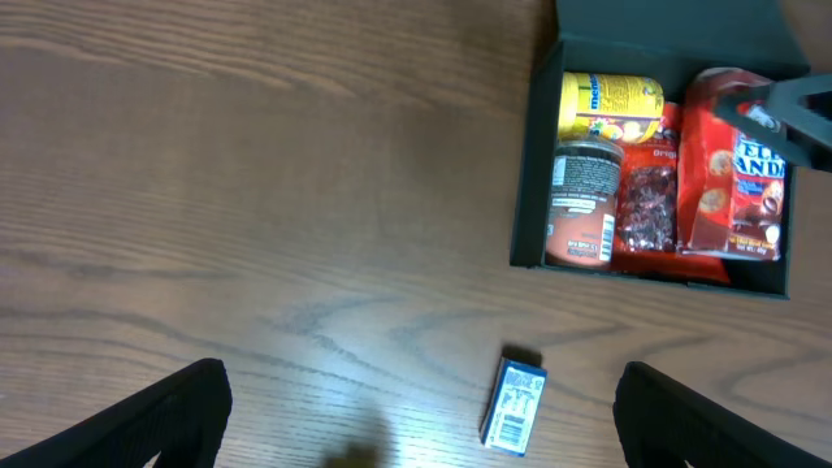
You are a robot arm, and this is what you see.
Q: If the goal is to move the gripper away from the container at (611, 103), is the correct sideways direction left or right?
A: left
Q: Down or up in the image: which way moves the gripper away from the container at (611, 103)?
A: down
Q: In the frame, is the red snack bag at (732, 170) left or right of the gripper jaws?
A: right
